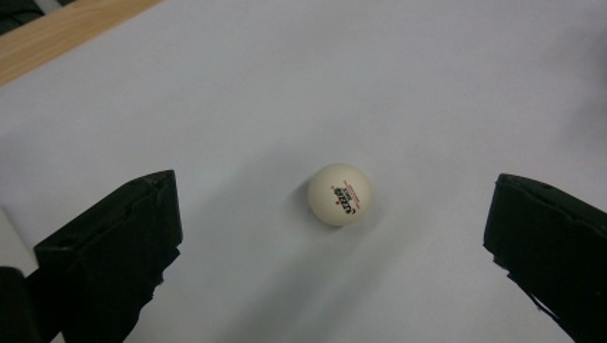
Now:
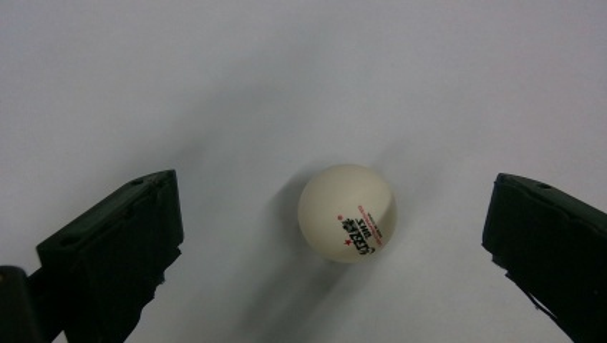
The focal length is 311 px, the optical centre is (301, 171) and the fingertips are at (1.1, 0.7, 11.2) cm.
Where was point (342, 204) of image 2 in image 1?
[334, 180]
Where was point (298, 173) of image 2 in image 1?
[309, 176]
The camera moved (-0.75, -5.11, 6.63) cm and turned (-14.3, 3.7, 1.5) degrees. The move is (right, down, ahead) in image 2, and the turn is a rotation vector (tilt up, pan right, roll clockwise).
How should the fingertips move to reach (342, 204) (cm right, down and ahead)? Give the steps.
In image 1: (334, 180)
Lens distortion: small
Corrected for the turn = (334, 180) rotated by (14.3, -3.7, -1.5) degrees = (313, 101)
Parallax in y = 101 - 204 = -103 px
Pixels from centre = 101 - 171 = -70 px
Depth = (focal length * move down - pixels from centre * move ahead) / parallax = (311 * (-5.11) - (-70) * 6.63) / (-103) = (-1589.21 - (-464.1)) / (-103) = -1125.11 / (-103) = 10.9 cm
Right of the camera = (x - centre x) * depth / focal length = (342 - 301) * 10.9 / 311 = 1.4 cm
Down from the camera = (y - centre y) * depth / focal length = (204 - 171) * 10.9 / 311 = 1.2 cm
From the fingertips = (right, down, depth) - fingertips = (1.4, 1.2, 10.9) - (1.1, 0.7, 11.2) = (0.3, 0.5, -0.3) cm
Between the fingers? yes
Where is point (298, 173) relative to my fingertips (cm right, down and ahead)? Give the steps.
In image 1: (309, 176)
Lens distortion: small
Corrected for the turn = (309, 176) rotated by (14.3, -3.7, -1.5) degrees = (288, 97)
Parallax in y = 97 - 173 = -76 px
Pixels from centre = 97 - 171 = -74 px
Depth = (focal length * move down - pixels from centre * move ahead) / parallax = (311 * (-5.11) - (-74) * 6.63) / (-76) = (-1589.21 - (-490.62)) / (-76) = -1098.59 / (-76) = 14.5 cm
Right of the camera = (x - centre x) * depth / focal length = (298 - 301) * 14.5 / 311 = -0.1 cm
Down from the camera = (y - centre y) * depth / focal length = (173 - 171) * 14.5 / 311 = 0.1 cm
From the fingertips = (right, down, depth) - fingertips = (-0.1, 0.1, 14.5) - (1.1, 0.7, 11.2) = (-1.2, -0.6, 3.3) cm
Between the fingers? no
